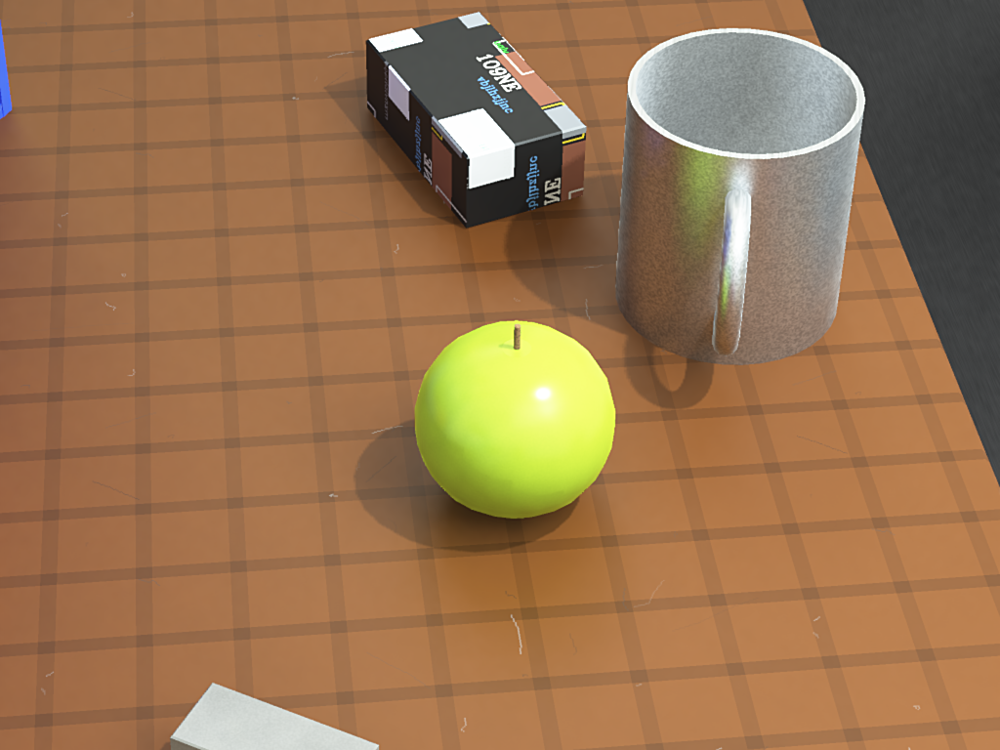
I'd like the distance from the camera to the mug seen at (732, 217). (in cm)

Looks like 90.8 centimeters.

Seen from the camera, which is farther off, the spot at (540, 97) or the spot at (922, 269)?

The spot at (922, 269), it's more distant.

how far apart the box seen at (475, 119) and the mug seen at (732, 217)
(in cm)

I get 17.2 centimeters.

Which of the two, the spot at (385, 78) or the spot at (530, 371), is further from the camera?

My answer is the spot at (385, 78).

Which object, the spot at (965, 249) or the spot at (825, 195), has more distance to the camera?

My answer is the spot at (965, 249).

